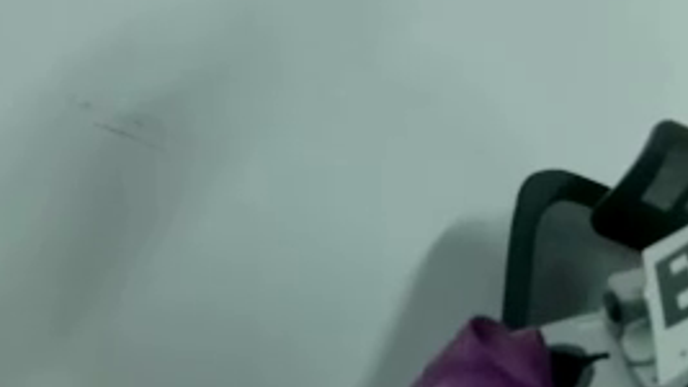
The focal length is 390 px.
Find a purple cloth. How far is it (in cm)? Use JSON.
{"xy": [493, 370], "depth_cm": 20.4}
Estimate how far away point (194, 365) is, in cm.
54.6
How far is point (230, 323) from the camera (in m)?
0.551
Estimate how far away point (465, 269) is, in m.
0.611
